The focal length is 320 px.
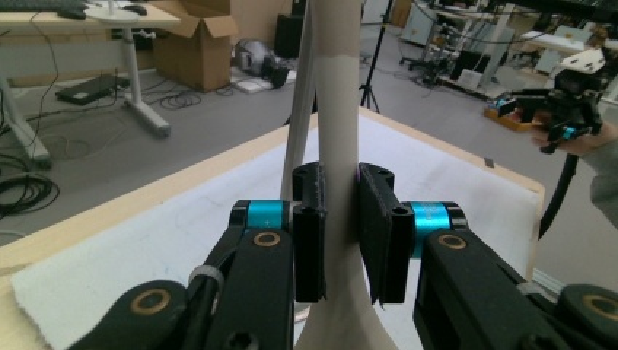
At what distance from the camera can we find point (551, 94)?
20.13 inches

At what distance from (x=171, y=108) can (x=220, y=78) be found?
52.3cm

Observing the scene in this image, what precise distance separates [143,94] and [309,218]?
8.184 feet

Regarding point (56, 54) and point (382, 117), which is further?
point (56, 54)

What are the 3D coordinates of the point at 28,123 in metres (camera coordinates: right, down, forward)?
(-1.526, -0.282, 1.705)

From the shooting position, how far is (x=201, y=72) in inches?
90.25

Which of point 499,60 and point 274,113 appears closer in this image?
point 274,113

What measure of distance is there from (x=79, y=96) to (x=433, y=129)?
2504 millimetres

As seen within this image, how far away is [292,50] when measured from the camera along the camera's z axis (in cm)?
336.8

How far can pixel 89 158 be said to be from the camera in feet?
5.126

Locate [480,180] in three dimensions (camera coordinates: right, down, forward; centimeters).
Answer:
(39.1, 1.2, 72.0)

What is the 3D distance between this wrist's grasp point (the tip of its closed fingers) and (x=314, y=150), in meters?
0.591

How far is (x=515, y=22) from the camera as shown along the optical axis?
3688mm

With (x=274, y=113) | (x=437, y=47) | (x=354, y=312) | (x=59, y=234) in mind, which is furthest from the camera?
(x=437, y=47)

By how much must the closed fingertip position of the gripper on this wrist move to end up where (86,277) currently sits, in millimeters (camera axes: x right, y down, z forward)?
(-275, 115, 260)

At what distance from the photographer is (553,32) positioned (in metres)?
3.849

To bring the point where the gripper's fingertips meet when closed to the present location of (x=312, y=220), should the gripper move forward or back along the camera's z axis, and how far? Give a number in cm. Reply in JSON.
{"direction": "back", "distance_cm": 3.8}

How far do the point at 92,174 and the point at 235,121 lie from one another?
896mm

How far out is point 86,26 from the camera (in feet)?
4.053

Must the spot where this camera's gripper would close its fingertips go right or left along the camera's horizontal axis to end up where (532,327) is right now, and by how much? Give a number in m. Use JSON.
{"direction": "right", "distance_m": 0.024}

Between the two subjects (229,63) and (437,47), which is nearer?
(229,63)

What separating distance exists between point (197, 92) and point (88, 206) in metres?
1.300

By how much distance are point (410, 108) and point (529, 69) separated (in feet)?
8.407

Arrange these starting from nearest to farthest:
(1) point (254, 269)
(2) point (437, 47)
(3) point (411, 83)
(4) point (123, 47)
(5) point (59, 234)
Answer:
(1) point (254, 269) < (5) point (59, 234) < (4) point (123, 47) < (3) point (411, 83) < (2) point (437, 47)

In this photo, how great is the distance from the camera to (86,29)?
1241mm

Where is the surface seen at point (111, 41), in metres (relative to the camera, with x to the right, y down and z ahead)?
(-1.084, -0.732, 1.719)

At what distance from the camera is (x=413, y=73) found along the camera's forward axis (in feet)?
12.454
